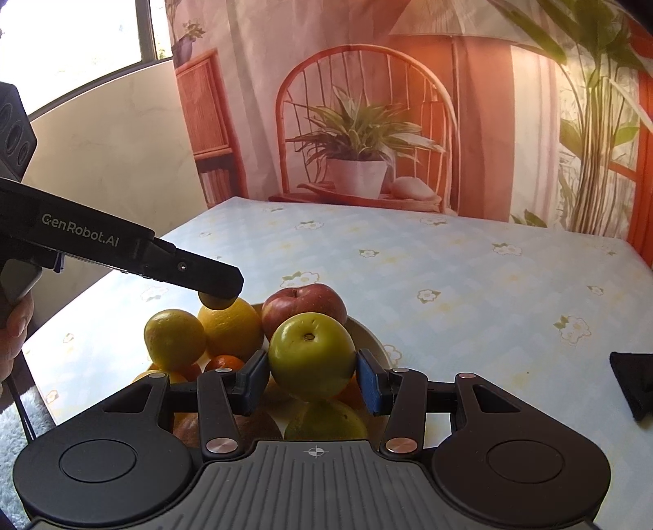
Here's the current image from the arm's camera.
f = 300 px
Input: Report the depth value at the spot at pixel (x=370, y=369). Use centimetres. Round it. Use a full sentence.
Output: The spot at pixel (x=370, y=369) appears at a camera distance of 12 centimetres.
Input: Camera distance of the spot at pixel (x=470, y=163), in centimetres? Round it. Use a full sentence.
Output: Relative to the camera, the spot at pixel (x=470, y=163) sits at a depth of 49 centimetres.
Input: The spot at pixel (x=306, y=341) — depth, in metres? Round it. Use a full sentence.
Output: In camera coordinates, the spot at pixel (x=306, y=341) has a depth of 0.13 metres.
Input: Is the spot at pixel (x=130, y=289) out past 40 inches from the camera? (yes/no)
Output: no
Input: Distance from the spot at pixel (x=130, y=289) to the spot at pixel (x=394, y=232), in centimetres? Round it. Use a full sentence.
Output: A straight line from the spot at pixel (x=394, y=232) to the spot at pixel (x=130, y=289) would be 41 centimetres long.
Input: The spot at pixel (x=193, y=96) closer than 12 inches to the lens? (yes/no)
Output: no
